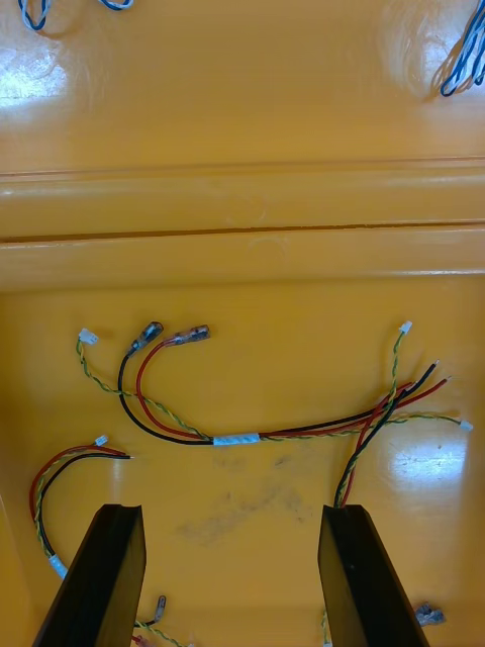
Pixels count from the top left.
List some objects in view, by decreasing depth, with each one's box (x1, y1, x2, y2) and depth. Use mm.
1. red and black wire harness: [28, 444, 131, 557]; 223 mm
2. red and black wire harness: [117, 332, 448, 446]; 209 mm

